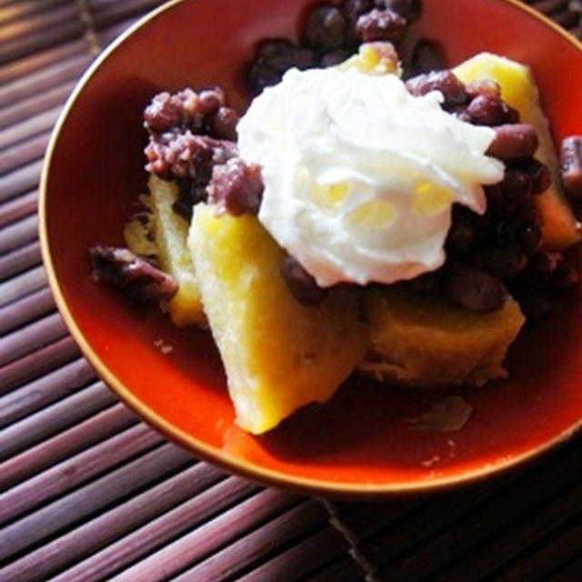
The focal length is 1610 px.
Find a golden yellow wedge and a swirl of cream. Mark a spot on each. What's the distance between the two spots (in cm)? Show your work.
Golden yellow wedge: at (268, 322), depth ≈ 29.1 cm
Swirl of cream: at (363, 174), depth ≈ 28.6 cm
Gap in the image plane ≈ 3.1 cm
Depth gap = 29.1 - 28.6 = 0.5 cm
Total distance = sqrt(gap in the image plane^2 + depth gap^2) = sqrt(3.1^2 + 0.5^2) = 3.1 cm
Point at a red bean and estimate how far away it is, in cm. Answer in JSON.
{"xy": [131, 275], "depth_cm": 30.8}
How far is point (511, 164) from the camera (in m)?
0.300
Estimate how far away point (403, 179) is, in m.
0.287
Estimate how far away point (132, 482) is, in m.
0.322
